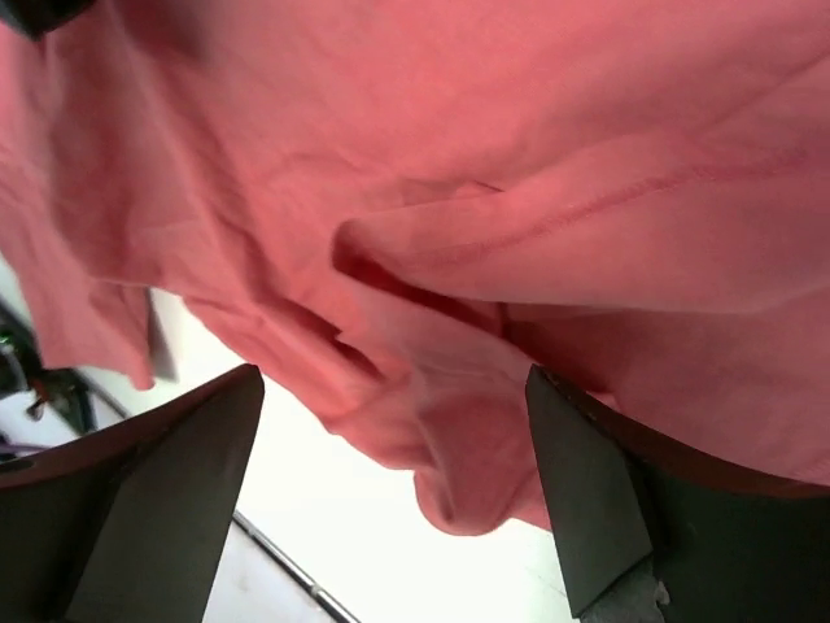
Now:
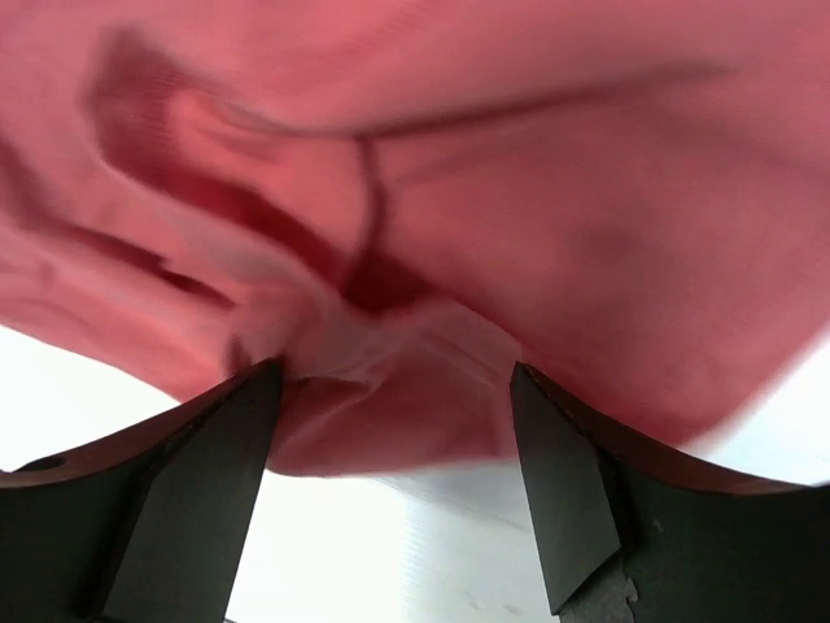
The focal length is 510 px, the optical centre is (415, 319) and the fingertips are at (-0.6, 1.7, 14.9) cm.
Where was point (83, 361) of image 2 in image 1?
[269, 381]
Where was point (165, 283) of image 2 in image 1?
[336, 351]
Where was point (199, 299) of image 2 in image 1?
[354, 364]
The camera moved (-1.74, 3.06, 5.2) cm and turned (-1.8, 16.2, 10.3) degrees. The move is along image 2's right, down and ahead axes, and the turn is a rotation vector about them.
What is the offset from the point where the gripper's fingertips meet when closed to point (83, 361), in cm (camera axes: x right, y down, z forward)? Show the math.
Same point in image 1: (269, 381)
Lens distortion: small
With the camera's turn undone = (269, 381) rotated by (1.8, -16.2, -10.3) degrees = (111, 414)
Parallax in y = 414 - 361 = 53 px
Pixels from centre = 414 - 319 = 95 px
Depth = (focal length * move down - pixels from centre * move ahead) / parallax = (510 * 3.06 - 95 * 5.2) / 53 = (1560.6 - 494) / 53 = 1066.6 / 53 = 20.1 cm
Right of the camera ~ -13.2 cm
Down from the camera ~ 1.7 cm
Offset = (right, down, depth) - fingertips = (-13.2, 1.7, 20.1) - (-0.6, 1.7, 14.9) = (-12.6, 0.0, 5.2) cm
If I closed now, would that point be between the fingertips? no
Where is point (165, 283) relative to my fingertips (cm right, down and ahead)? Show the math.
Same point in image 1: (336, 351)
Lens distortion: small
With the camera's turn undone = (336, 351) rotated by (1.8, -16.2, -10.3) degrees = (185, 366)
Parallax in y = 366 - 283 = 83 px
Pixels from centre = 366 - 319 = 47 px
Depth = (focal length * move down - pixels from centre * move ahead) / parallax = (510 * 3.06 - 47 * 5.2) / 83 = (1560.6 - 244.4) / 83 = 1316.2 / 83 = 15.9 cm
Right of the camera = (x - centre x) * depth / focal length = (165 - 415) * 15.9 / 510 = -7.8 cm
Down from the camera = (y - centre y) * depth / focal length = (283 - 319) * 15.9 / 510 = -1.1 cm
Offset = (right, down, depth) - fingertips = (-7.8, -1.1, 15.9) - (-0.6, 1.7, 14.9) = (-7.2, -2.8, 1.0) cm
If I closed now, would that point be between the fingertips? no
